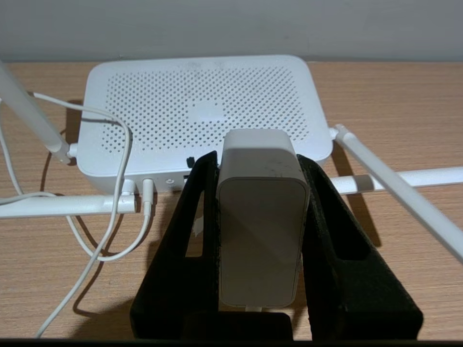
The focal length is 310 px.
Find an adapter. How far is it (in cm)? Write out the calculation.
Location: (262, 217)
Edge pixels: (218, 219), (306, 219)
Size in pixels = 306 - 218 = 88 px
Physical size: about 2.6 cm
Distance = focal length * physical size / size in pixels = 310 * 2.6 / 88 = 9.2 cm
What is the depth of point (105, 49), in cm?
28.9
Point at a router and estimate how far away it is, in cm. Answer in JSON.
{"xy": [205, 111], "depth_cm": 24.0}
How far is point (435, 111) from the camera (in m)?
0.304
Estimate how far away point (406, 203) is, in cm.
17.5
